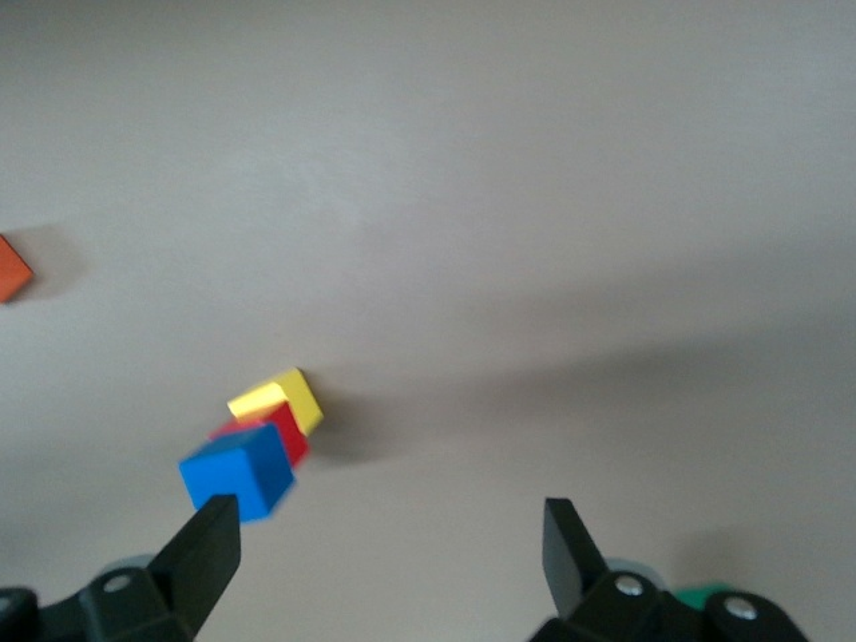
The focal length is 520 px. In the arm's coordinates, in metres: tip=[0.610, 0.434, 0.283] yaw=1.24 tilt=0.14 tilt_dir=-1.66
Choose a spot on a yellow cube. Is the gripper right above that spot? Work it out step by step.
Yellow cube: pixel (281, 396)
Spot straight below the gripper: (460, 342)
Gap right in the image: about -0.142 m
Gap up in the image: about -0.036 m
Image right, in the arm's axes = (cos(yaw), sin(yaw)) = (cos(1.24), sin(1.24)) = (0.325, 0.946)
Image up, in the arm's axes = (-sin(yaw), cos(yaw)) = (-0.946, 0.325)
Move = gap right * image right + gap up * image up = -0.142 * (0.325, 0.946) + (-0.036) * (-0.946, 0.325) = (-0.012, -0.146) m
Target = tip + move = (0.610, 0.434) + (-0.012, -0.146) = (0.598, 0.288) m
Length of the move = sqrt((-0.012)^2 + (-0.146)^2) = 0.146 m
Lined up (within 0.02 m)? 0.146 >= 0.02, so no
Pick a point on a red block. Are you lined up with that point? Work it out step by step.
Red block: pixel (297, 439)
Spot straight below the gripper: (460, 342)
Gap right in the image: about -0.124 m
Gap up in the image: about -0.066 m
Image right, in the arm's axes = (cos(yaw), sin(yaw)) = (cos(1.24), sin(1.24)) = (0.325, 0.946)
Image up, in the arm's axes = (-sin(yaw), cos(yaw)) = (-0.946, 0.325)
Move = gap right * image right + gap up * image up = -0.124 * (0.325, 0.946) + (-0.066) * (-0.946, 0.325) = (0.022, -0.139) m
Target = tip + move = (0.610, 0.434) + (0.022, -0.139) = (0.632, 0.295) m
Length of the move = sqrt(0.022^2 + (-0.139)^2) = 0.141 m
Lined up (within 0.02 m)? 0.141 >= 0.02, so no
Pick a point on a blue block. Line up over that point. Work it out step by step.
Blue block: pixel (238, 470)
Spot straight below the gripper: (460, 342)
Gap right in the image: about -0.133 m
Gap up in the image: about -0.057 m
Image right, in the arm's axes = (cos(yaw), sin(yaw)) = (cos(1.24), sin(1.24)) = (0.325, 0.946)
Image up, in the arm's axes = (-sin(yaw), cos(yaw)) = (-0.946, 0.325)
Move = gap right * image right + gap up * image up = -0.133 * (0.325, 0.946) + (-0.057) * (-0.946, 0.325) = (0.011, -0.144) m
Target = tip + move = (0.610, 0.434) + (0.011, -0.144) = (0.621, 0.290) m
Length of the move = sqrt(0.011^2 + (-0.144)^2) = 0.144 m
Lined up before the move (within 0.02 m)? 0.144 >= 0.02, so no
